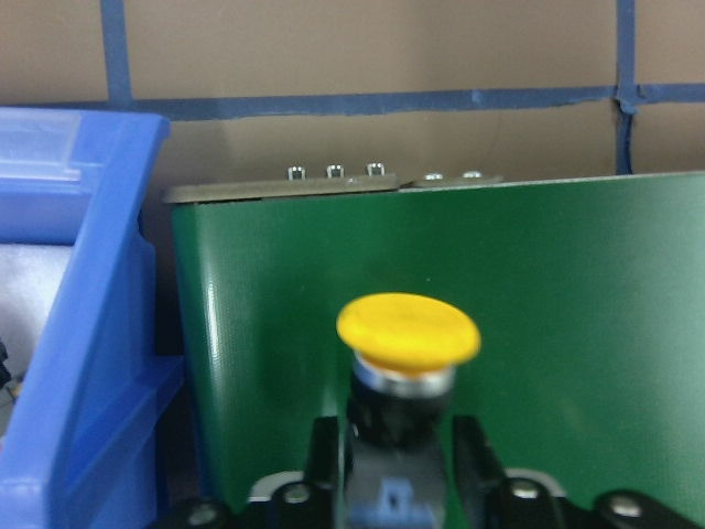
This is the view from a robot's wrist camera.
> How far does the yellow button sit to either side of the jaws? Tell me briefly.
Roughly 0.1 inches right for the yellow button.
> Does the robot need to move its hand up or down, as its camera sees things, to point at the yellow button? Tell me briefly.
Up in the wrist-cam view.
> Tell me the distance from the viewpoint to the yellow button. Tell me briefly.
Close to 5.7 inches.
